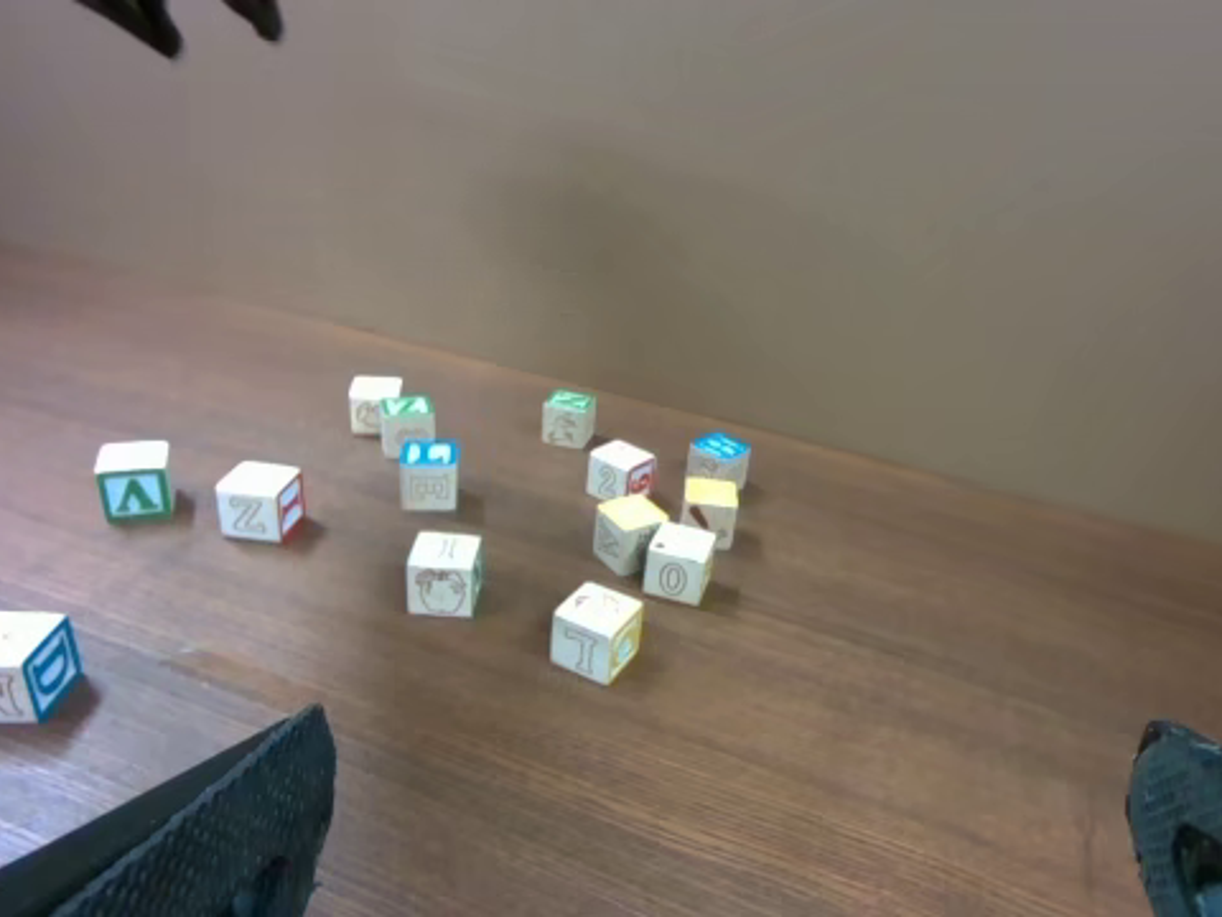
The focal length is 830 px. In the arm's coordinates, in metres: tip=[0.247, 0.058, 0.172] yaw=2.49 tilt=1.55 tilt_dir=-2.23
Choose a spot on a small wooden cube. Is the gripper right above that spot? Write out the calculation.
Small wooden cube: pixel (3, 666)
Going straight down, the gripper lands: below the picture
Error right in the picture: about -0.236 m
Error up in the picture: about 0.156 m
Picture right, in the arm's axes = (cos(yaw), sin(yaw)) = (cos(2.49), sin(2.49)) = (-0.795, 0.606)
Picture up, in the arm's axes = (-sin(yaw), cos(yaw)) = (-0.606, -0.795)
Move = error right * picture right + error up * picture up = -0.236 * (-0.795, 0.606) + 0.156 * (-0.606, -0.795) = (0.093, -0.267) m
Goal = tip + move = (0.247, 0.058) + (0.093, -0.267) = (0.340, -0.209) m
Distance to move = sqrt(0.093^2 + (-0.267)^2) = 0.283 m
Lined up (within 0.02 m)? 0.283 >= 0.02, so no
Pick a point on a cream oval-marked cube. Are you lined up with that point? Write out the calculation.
Cream oval-marked cube: pixel (681, 546)
Going straight down, the gripper lands: below the picture
Error right in the picture: about -0.004 m
Error up in the picture: about 0.291 m
Picture right, in the arm's axes = (cos(yaw), sin(yaw)) = (cos(2.49), sin(2.49)) = (-0.795, 0.606)
Picture up, in the arm's axes = (-sin(yaw), cos(yaw)) = (-0.606, -0.795)
Move = error right * picture right + error up * picture up = -0.004 * (-0.795, 0.606) + 0.291 * (-0.606, -0.795) = (-0.173, -0.234) m
Goal = tip + move = (0.247, 0.058) + (-0.173, -0.234) = (0.074, -0.176) m
Distance to move = sqrt((-0.173)^2 + (-0.234)^2) = 0.291 m
Lined up (within 0.02 m)? 0.291 >= 0.02, so no
